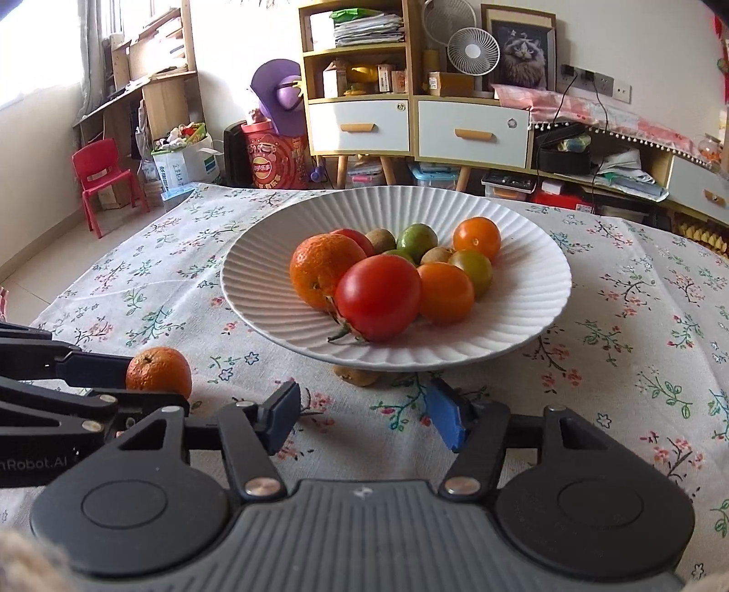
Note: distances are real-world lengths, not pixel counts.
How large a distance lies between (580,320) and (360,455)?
0.538ft

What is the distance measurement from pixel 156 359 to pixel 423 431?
0.132 meters

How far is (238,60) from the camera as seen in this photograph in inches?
48.38

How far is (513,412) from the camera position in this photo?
0.146 m

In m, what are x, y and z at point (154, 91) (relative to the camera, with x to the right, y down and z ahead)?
(-1.036, -1.092, 1.196)

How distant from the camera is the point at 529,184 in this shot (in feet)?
3.222

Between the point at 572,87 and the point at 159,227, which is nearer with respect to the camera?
the point at 159,227

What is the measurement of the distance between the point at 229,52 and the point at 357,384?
1.781m

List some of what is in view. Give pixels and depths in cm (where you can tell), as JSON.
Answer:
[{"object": "mandarin", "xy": [160, 371], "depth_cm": 14.0}, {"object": "white plate", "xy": [524, 328], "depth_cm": 13.7}, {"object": "window", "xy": [28, 50]}, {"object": "kiwi", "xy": [356, 376]}]

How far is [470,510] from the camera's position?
48mm

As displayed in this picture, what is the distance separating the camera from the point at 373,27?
792mm

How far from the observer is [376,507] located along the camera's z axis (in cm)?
5.0

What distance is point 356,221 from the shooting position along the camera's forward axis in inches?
10.46

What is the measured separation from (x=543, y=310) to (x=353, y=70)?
123.8 cm

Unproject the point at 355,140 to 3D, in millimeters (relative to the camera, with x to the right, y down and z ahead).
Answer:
(-22, -591, 1085)

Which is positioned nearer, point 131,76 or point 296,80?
point 296,80

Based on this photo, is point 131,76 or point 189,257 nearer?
point 189,257

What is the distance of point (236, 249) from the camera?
206 mm
